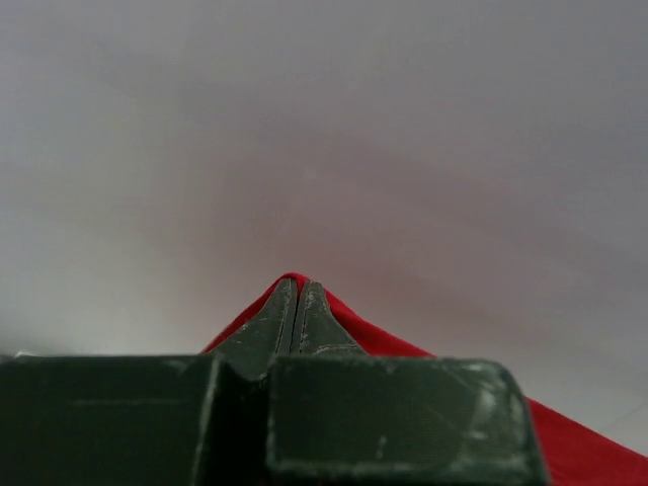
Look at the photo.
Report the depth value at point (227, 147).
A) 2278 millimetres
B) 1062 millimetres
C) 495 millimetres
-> C
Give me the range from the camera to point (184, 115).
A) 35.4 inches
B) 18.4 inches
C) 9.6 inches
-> B
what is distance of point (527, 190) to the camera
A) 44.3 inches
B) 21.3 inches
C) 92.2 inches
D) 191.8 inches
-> B
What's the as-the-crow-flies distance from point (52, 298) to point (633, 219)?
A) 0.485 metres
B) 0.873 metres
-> B
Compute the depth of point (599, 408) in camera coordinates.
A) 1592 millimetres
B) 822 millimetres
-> B
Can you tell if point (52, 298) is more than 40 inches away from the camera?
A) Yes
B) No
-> B
